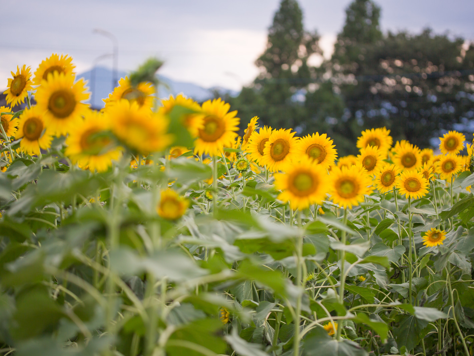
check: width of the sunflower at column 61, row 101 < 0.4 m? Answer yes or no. Yes
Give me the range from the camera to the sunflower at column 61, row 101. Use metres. 1.41
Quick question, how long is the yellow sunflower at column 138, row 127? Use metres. 0.16
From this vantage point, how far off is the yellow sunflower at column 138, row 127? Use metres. 1.12
